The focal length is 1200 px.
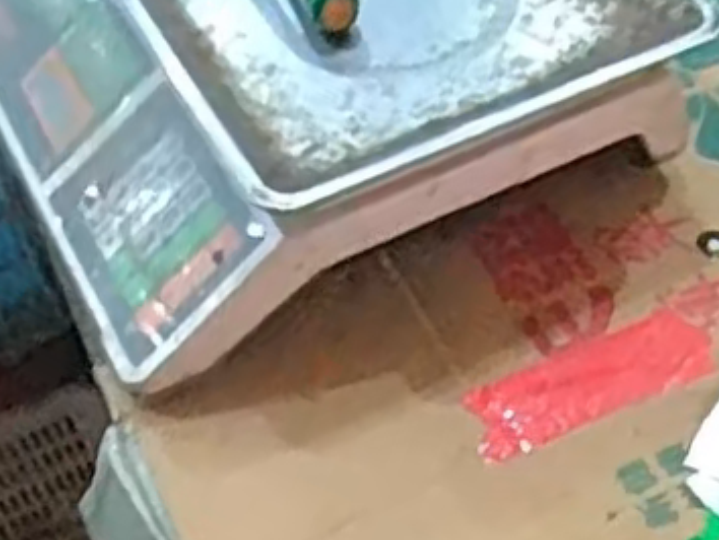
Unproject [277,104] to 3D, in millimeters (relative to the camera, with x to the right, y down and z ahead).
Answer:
(-38, -76, 567)

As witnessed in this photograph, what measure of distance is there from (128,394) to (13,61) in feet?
0.742

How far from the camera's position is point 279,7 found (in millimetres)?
614

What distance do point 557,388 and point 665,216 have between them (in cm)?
12.4

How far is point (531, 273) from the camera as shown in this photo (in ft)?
2.006

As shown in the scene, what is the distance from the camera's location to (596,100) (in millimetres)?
575

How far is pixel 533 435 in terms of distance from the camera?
55.0cm

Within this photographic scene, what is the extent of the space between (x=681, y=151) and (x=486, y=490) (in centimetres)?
22.8

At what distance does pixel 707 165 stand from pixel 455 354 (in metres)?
0.183

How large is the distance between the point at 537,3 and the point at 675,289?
0.516ft

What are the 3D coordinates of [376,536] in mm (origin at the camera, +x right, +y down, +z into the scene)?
(8, 118, 523)

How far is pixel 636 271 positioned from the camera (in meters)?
0.608

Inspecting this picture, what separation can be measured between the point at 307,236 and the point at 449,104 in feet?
0.299

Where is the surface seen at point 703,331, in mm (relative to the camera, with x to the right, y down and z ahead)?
(168, 30, 580)

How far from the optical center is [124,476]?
0.553 m

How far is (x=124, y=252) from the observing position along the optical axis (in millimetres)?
594

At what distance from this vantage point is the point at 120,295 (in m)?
0.585

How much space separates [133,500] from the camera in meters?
0.545
